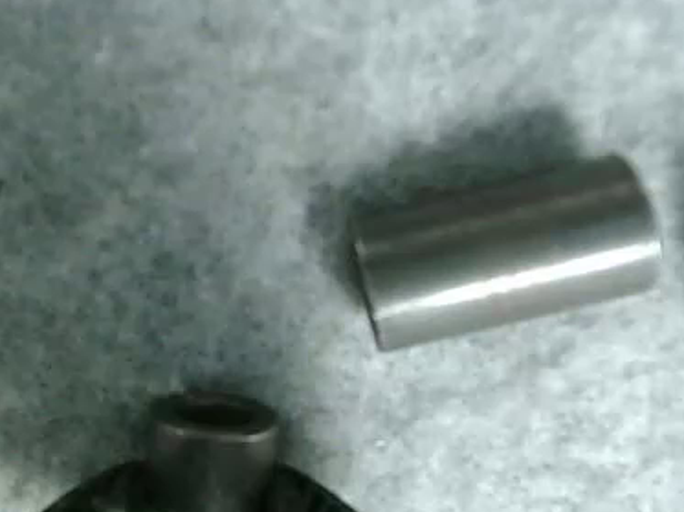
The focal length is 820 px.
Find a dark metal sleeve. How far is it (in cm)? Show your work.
Position in the image: (461, 263)
Endpoints: (364, 284), (653, 216)
Size in pixels = sqrt((653 - 364)^2 + (284 - 216)^2) = 297 px
Physical size ≈ 3.3 cm
Depth = focal length * physical size / size in pixels = 820 * 3.3 / 297 = 9.1 cm
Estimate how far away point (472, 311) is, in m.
0.10
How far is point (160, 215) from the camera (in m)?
0.11
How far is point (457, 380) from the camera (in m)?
0.12
